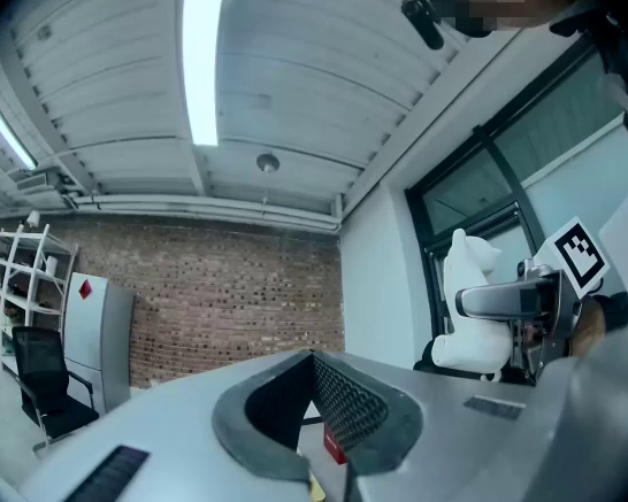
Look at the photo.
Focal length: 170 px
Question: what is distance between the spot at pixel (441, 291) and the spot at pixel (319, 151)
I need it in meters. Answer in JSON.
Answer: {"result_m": 1.70}

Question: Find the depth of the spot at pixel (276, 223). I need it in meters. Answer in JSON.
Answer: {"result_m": 2.16}

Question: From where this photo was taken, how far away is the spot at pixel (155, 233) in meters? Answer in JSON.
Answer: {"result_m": 1.70}

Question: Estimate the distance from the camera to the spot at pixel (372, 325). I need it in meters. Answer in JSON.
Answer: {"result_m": 1.59}

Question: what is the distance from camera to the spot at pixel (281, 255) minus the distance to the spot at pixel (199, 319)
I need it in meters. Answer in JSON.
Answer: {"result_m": 0.59}

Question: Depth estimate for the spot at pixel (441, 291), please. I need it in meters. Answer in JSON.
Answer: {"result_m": 1.24}

